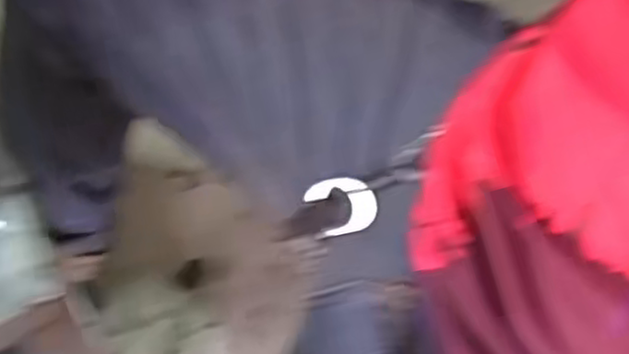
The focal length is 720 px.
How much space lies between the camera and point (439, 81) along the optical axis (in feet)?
1.456

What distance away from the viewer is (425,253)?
36.3cm

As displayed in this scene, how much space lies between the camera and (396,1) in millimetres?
440

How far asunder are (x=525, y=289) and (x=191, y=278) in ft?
2.267

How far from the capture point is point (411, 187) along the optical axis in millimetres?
415

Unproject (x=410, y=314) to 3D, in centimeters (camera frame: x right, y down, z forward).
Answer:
(4.9, 7.2, 39.3)

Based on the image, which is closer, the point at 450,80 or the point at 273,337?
the point at 450,80

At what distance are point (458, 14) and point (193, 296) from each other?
601 millimetres

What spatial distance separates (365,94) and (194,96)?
0.346 feet

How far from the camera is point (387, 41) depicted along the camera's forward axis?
43.8 centimetres

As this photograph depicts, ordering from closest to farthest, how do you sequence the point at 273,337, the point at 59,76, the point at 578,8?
the point at 578,8, the point at 59,76, the point at 273,337

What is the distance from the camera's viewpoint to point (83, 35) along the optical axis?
47.3cm

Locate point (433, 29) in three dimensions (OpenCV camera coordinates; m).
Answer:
(0.070, -0.089, 0.444)

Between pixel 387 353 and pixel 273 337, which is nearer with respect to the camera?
pixel 387 353

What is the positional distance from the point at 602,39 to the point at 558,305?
0.116m

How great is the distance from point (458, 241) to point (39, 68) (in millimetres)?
322

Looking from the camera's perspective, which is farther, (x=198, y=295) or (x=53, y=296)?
(x=198, y=295)

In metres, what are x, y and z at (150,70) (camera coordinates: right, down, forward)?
(-0.106, -0.069, 0.453)

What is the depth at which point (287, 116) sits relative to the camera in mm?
439

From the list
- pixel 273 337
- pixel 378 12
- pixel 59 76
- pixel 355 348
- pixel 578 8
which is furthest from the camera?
pixel 273 337

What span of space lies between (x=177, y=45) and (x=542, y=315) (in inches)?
9.85

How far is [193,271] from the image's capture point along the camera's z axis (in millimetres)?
957

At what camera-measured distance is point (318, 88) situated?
43.8 cm
